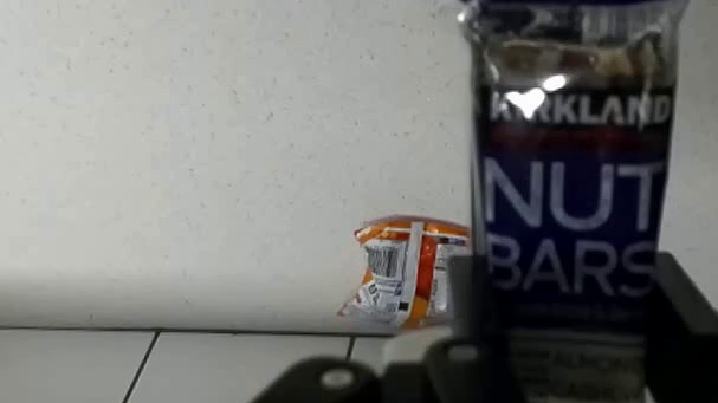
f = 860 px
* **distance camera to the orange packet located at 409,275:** 71 cm.
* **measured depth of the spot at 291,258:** 78 cm.
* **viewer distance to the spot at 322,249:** 77 cm.
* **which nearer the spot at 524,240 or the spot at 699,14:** The spot at 524,240.
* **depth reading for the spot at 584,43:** 14 cm.
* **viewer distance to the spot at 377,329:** 82 cm.
